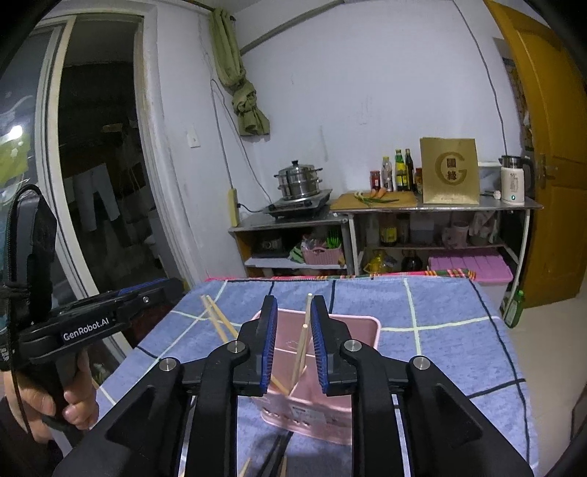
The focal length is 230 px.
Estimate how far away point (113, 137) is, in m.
2.013
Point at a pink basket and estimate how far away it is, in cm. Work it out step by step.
Position in the image: (321, 255)
Edges: (303, 256), (342, 255)
Span in the image = √((342 − 303)² + (256 − 255)²) = 39 px
Physical span ≈ 22.3 cm
Distance = focal length × physical span / span in the image = 230 × 22.3 / 39 = 131.5 cm
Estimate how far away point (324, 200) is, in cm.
127.0
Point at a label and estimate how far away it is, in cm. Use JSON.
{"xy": [302, 414], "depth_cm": 19.3}
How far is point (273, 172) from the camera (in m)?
1.655
